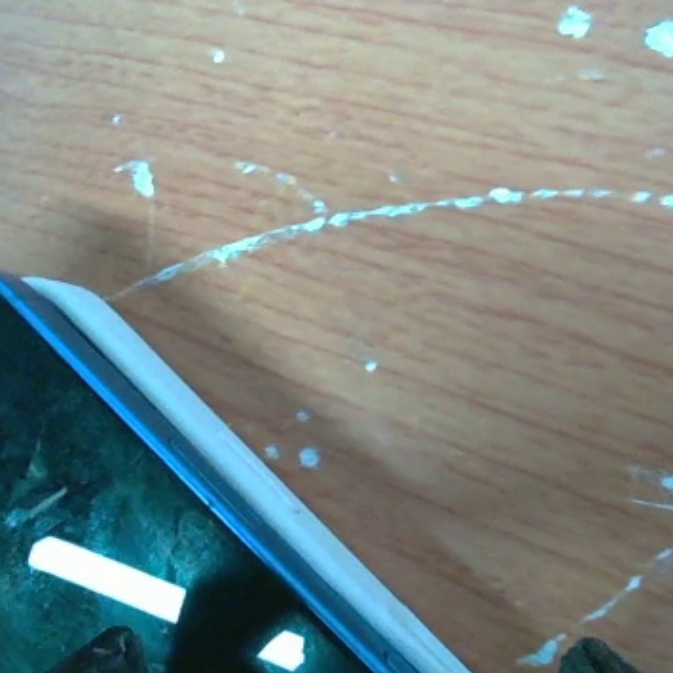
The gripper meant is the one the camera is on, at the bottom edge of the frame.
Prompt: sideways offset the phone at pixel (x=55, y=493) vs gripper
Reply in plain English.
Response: The off-center distance of the phone at pixel (x=55, y=493) from the gripper centerline is 4.3 cm to the left.

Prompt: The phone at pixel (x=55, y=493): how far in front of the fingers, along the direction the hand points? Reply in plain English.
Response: To be level with the phone at pixel (x=55, y=493), the gripper must still advance 1.8 cm.

